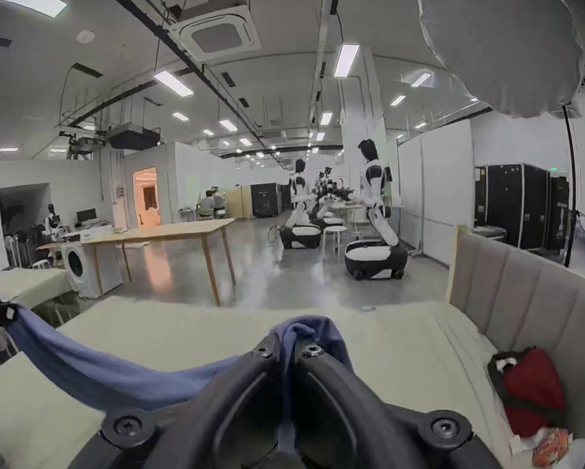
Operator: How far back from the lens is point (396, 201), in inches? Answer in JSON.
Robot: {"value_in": 129.7}
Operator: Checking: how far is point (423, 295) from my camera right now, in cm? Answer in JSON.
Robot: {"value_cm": 183.2}
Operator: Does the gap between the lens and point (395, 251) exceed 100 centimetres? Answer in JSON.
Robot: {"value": true}
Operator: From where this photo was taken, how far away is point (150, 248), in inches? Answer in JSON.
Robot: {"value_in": 188.8}
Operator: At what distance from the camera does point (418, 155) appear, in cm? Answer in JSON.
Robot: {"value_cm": 279.0}
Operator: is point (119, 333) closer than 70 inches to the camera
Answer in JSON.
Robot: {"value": true}
